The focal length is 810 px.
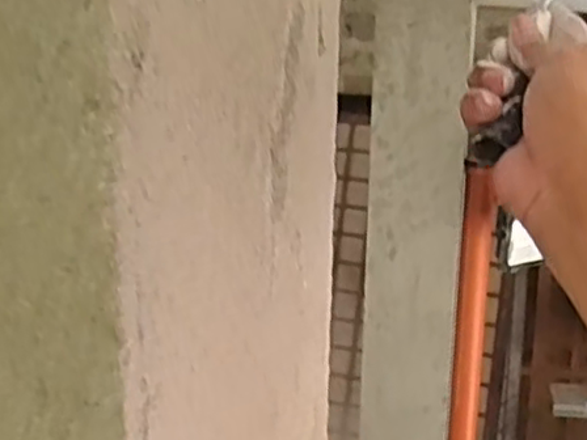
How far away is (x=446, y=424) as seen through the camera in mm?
2154

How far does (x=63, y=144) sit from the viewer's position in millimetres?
189

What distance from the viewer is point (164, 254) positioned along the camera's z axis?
21.6 cm

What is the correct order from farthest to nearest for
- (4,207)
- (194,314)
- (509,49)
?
(509,49), (194,314), (4,207)

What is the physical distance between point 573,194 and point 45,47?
0.850ft

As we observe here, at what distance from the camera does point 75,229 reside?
0.192 metres

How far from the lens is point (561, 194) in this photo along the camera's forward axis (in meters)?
0.372

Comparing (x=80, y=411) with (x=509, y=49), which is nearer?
(x=80, y=411)

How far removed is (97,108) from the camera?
185 mm

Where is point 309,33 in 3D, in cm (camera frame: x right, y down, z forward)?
(1.0, -7.8, 34.9)

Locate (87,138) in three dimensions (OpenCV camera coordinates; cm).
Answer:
(-4.2, -1.7, 18.7)

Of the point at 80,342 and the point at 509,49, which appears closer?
the point at 80,342

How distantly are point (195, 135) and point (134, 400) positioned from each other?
7.3 centimetres

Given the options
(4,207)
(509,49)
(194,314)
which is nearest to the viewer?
(4,207)

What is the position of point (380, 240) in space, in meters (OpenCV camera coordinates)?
(0.236, 0.053, 2.083)

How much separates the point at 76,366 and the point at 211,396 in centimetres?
6.9

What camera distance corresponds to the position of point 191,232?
9.25 inches

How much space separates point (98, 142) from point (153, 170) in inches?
0.83

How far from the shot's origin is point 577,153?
0.369 m

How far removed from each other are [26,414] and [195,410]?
54 millimetres

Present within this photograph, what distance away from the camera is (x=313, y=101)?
36.7 centimetres

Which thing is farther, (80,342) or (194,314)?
(194,314)

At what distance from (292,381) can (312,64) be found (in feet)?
0.458
